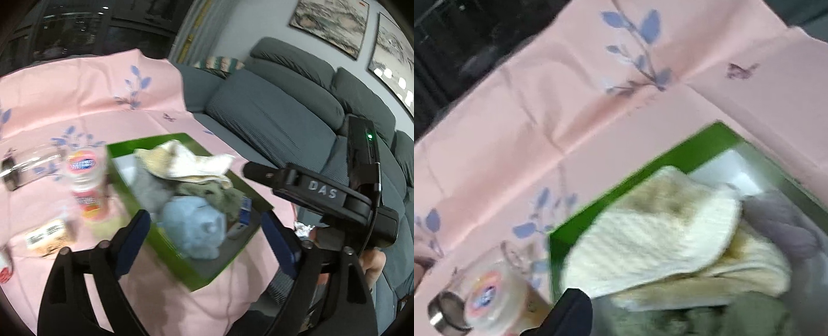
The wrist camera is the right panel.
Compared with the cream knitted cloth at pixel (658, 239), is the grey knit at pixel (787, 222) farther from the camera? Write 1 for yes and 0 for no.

1

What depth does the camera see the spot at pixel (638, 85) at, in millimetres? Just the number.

631

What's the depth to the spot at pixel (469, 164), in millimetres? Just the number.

678

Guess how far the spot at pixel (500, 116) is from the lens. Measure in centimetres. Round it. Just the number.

67

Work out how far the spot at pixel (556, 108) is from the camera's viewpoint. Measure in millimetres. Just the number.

661

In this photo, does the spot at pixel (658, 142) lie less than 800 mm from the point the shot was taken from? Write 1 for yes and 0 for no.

1

